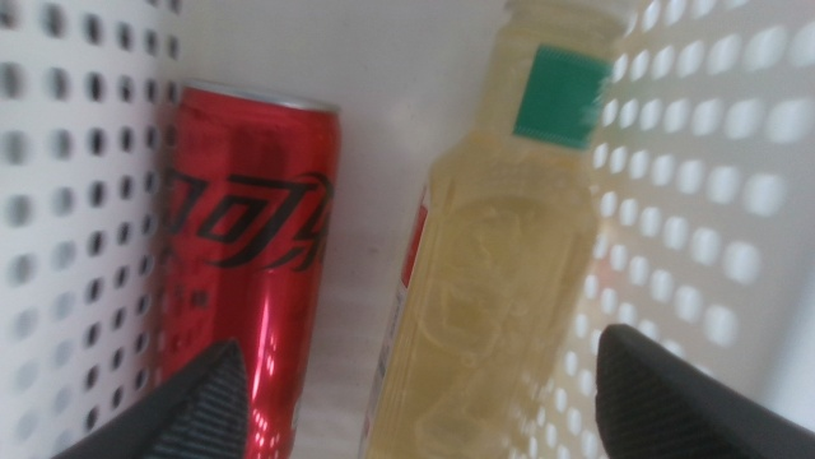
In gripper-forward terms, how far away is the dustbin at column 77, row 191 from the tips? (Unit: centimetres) 6.7 centimetres.
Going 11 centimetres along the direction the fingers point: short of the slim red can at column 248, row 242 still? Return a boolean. False
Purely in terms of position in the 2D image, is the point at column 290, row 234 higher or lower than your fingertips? Higher.
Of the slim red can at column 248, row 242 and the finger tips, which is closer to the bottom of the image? The finger tips.
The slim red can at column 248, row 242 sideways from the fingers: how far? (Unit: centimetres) Left 5.8 centimetres.
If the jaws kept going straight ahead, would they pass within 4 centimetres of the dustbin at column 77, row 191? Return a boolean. False
